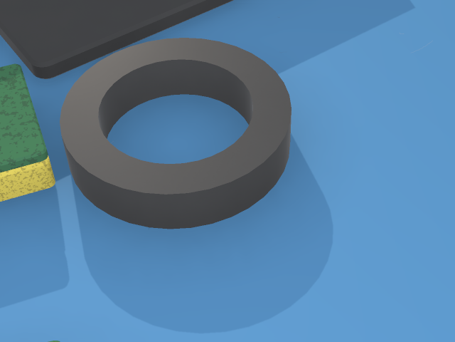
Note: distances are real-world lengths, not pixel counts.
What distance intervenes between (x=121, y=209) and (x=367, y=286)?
0.116 m

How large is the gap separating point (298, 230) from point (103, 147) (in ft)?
0.324

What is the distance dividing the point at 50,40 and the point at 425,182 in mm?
221

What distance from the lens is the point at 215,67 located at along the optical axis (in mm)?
415

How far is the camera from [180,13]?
1.551ft

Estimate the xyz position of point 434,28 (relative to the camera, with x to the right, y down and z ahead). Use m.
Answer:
(0.121, -0.083, 0.469)

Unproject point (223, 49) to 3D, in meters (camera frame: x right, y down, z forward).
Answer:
(-0.002, -0.064, 0.423)

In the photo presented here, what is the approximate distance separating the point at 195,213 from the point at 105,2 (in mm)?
174

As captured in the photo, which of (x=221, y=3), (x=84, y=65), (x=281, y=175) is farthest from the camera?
(x=221, y=3)

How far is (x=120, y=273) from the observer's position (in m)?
0.353

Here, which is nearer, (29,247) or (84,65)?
(29,247)

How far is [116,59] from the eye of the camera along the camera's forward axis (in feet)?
1.376

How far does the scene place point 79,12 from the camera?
0.470m

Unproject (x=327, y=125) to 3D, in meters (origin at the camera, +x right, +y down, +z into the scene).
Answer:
(0.052, -0.024, 0.415)

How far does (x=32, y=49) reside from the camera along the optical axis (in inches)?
17.60

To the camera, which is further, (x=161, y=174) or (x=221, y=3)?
(x=221, y=3)

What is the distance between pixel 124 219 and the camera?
373mm

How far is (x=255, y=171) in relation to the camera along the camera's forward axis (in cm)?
36.4

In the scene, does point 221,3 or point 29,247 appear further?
point 221,3

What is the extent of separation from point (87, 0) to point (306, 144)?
16.8 cm

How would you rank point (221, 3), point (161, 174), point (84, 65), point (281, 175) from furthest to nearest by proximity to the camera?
point (221, 3) → point (84, 65) → point (281, 175) → point (161, 174)

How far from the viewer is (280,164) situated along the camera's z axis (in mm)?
384

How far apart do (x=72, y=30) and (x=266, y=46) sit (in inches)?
4.39
